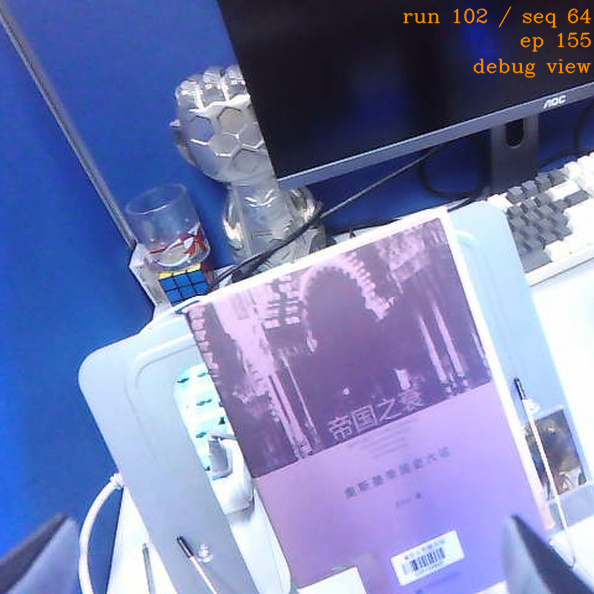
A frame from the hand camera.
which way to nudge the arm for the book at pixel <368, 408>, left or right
Right.
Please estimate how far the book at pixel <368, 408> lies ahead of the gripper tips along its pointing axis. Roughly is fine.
7 inches.
